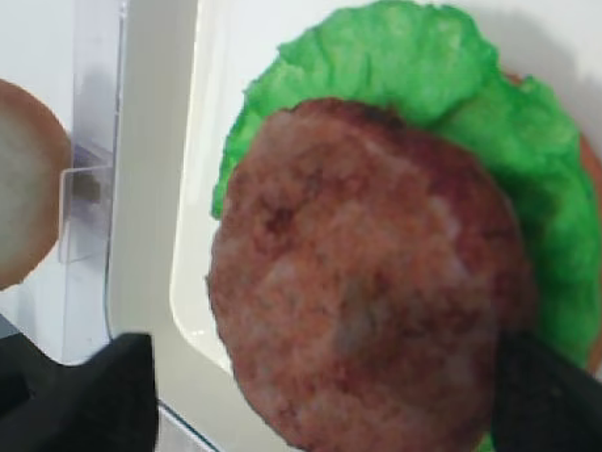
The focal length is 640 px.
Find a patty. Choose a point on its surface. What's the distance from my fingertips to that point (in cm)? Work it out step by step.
Where the fingertips would meet: pixel (324, 373), depth ≈ 12.2 cm
Patty: pixel (370, 275), depth ≈ 14.0 cm
Forward = object depth - fingertip depth = 14.0 - 12.2 = 1.8 cm
Right of the fingertips ≈ 1.0 cm
Down from the fingertips ≈ -1.8 cm
Straight-line distance = √(forward² + right² + down²) = √(1.8² + 1.0² + (-1.8)²) = 2.7 cm
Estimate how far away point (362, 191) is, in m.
0.140
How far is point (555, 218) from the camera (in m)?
0.136
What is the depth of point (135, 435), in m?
0.110
